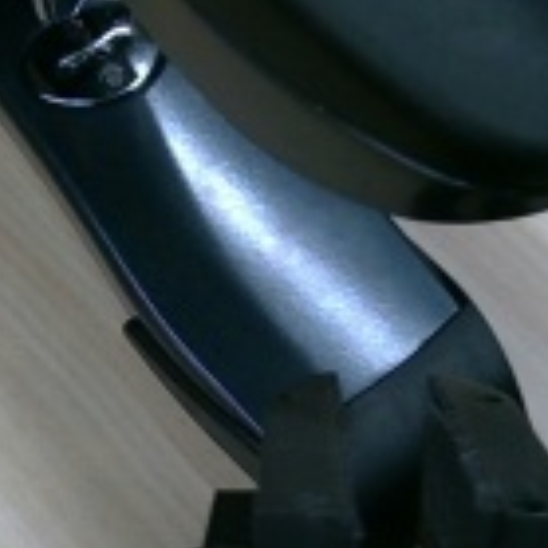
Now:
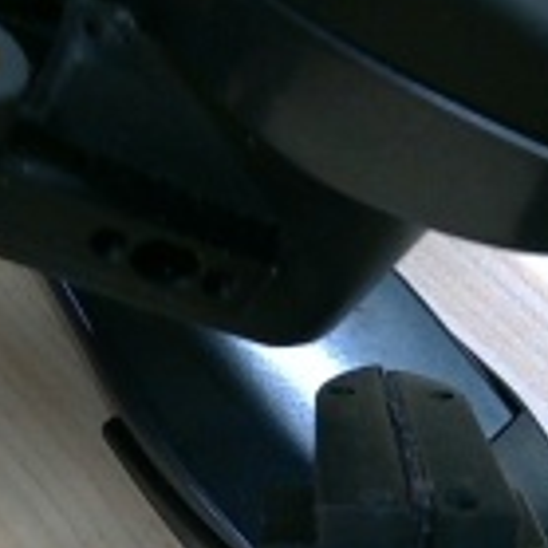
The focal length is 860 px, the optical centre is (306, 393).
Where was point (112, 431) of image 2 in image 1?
[132, 331]
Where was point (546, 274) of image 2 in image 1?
hidden
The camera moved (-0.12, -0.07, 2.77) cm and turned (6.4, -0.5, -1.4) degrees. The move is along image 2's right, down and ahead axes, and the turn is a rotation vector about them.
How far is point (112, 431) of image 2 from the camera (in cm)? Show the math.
In image 1: (132, 331)
Lens distortion: small
Corrected for the turn = (132, 331) rotated by (-6.4, 0.5, 1.4) degrees = (141, 423)
Shift in x = 141 - 112 = 29 px
Pixels from centre = 141 - 306 = -165 px
Depth = (focal length · move right - pixels from centre · move ahead) / shift = (860 · (-0.12) - (-165) · 2.77) / 29 = (-103.2 - (-457.05)) / 29 = 353.85 / 29 = 12.2 cm
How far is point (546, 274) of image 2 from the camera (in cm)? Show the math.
In image 1: hidden, so can't triangulate
Estimated depth ≈ 15.3 cm
